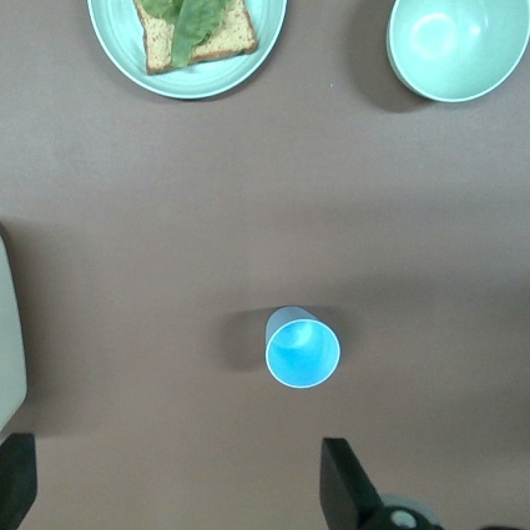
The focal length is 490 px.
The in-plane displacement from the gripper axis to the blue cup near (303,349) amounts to 12.2 centimeters right and 5.6 centimeters down.
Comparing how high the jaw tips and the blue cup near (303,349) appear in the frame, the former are lower.
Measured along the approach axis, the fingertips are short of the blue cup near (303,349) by 41.0 centimeters.
